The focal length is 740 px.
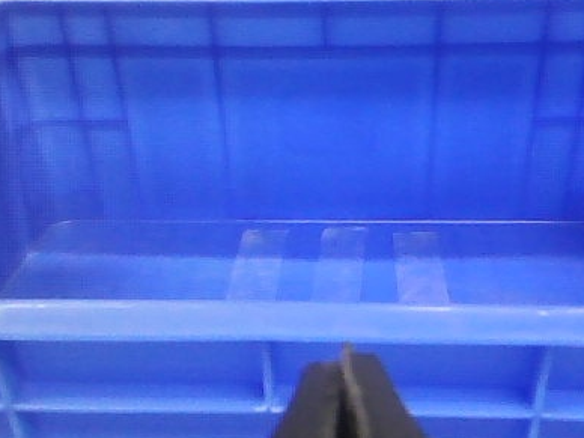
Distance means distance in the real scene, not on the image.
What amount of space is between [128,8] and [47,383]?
312 millimetres

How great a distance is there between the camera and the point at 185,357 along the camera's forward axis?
0.192 metres

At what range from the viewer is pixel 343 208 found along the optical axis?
20.27 inches

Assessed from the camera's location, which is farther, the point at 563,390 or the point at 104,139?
the point at 104,139

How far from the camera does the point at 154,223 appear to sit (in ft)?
1.741

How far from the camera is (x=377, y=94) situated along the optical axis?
47.0 cm

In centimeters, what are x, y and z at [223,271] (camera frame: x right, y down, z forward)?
(-4.4, 3.4, 48.0)

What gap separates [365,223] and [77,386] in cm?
33.6

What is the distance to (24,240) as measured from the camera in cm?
50.4

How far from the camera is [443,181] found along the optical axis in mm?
498

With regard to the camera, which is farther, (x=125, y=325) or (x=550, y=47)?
(x=550, y=47)

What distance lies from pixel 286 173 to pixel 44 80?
16.7 centimetres

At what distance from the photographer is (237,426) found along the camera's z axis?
0.205 m

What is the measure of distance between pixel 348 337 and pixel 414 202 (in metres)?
0.340

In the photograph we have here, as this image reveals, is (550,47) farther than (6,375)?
Yes

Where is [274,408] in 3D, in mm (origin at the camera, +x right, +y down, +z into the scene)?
(-4, 50, 196)

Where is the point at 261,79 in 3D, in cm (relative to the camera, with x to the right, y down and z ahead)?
(-2.0, -8.9, 47.3)

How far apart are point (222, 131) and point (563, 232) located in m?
0.241

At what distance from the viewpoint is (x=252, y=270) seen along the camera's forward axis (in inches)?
18.86

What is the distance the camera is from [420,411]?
19.2cm

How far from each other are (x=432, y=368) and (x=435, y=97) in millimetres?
309

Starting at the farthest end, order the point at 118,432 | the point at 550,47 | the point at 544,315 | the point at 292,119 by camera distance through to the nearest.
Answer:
the point at 292,119, the point at 550,47, the point at 118,432, the point at 544,315

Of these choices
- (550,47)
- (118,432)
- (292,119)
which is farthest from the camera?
(292,119)
